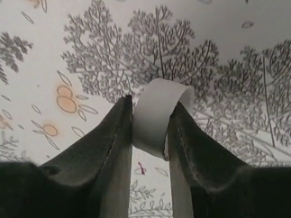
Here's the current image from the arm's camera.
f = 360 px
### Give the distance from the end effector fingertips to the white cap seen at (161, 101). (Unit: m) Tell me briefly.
My estimate: 0.012 metres.

